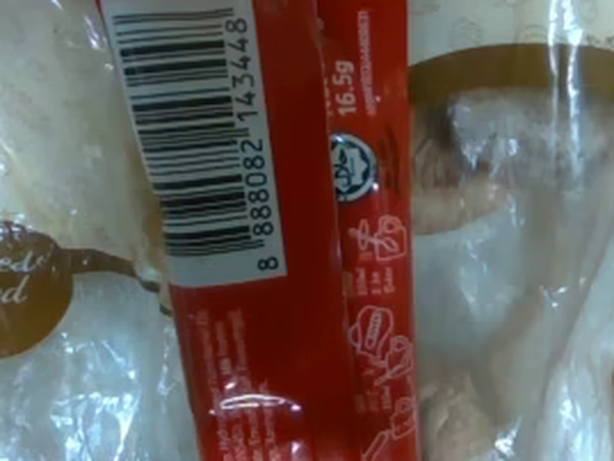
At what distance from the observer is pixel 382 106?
0.305 feet

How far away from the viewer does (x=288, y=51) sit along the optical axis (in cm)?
8.8

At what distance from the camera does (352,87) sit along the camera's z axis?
3.62 inches

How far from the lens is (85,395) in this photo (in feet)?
0.397

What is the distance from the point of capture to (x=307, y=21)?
3.47 inches

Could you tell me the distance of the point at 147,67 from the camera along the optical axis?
0.086 meters

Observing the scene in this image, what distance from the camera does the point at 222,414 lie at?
9.5 centimetres

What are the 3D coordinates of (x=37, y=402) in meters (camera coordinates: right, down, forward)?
(-0.042, 0.028, 0.122)

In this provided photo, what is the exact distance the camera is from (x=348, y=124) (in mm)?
93

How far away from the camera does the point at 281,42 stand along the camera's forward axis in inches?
3.46
